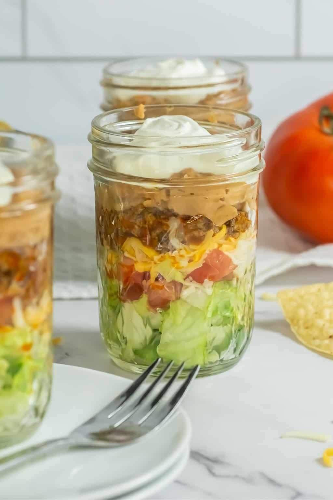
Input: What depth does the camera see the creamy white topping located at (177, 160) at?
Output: approx. 0.445 m
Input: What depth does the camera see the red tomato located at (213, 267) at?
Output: approx. 0.457 m
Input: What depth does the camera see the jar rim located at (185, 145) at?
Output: approx. 0.441 m
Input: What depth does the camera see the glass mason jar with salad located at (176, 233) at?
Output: approx. 0.448 m
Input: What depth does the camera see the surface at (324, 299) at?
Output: approx. 0.518 m
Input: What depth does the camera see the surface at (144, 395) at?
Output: approx. 0.421 m
